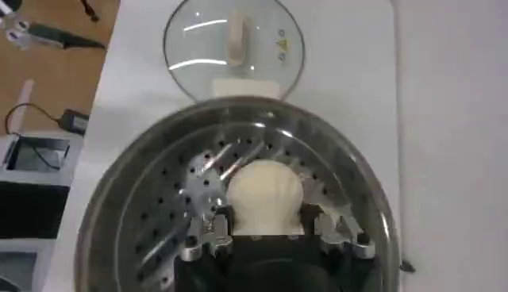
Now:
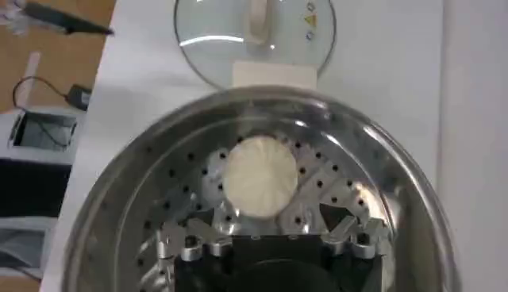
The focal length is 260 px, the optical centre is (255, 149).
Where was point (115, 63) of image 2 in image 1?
[111, 85]
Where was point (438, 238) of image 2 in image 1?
[379, 209]
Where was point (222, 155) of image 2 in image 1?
[207, 156]
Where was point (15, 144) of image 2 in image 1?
[8, 168]
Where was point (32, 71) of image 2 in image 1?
[25, 99]
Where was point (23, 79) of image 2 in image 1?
[16, 107]
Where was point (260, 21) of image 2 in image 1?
[238, 46]
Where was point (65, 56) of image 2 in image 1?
[58, 83]
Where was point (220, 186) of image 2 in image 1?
[206, 182]
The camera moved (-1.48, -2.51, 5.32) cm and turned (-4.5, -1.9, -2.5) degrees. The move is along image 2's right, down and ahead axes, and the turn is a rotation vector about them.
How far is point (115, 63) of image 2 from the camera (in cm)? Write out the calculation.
Same point in image 1: (111, 85)
Lens distortion: small
Without the rotation = (111, 85) rotated by (4.5, 1.9, 2.5) degrees = (122, 58)
Disparity in x = 122 - 115 = 7 px, too small to triangulate
Depth ≈ 43.5 cm
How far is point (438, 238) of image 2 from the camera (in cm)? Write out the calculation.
Same point in image 1: (379, 209)
Lens distortion: small
Without the rotation = (379, 209) rotated by (4.5, 1.9, 2.5) degrees = (385, 194)
Disparity in x = 385 - 438 = -53 px
Pixels from centre = 385 - 255 = 130 px
Depth = (focal length · move right - pixels from centre · move ahead) / disparity = (260 · (-1.48) - 130 · 5.32) / (-53) = (-384.8 - 691.6) / (-53) = -1076.4 / (-53) = 20.3 cm
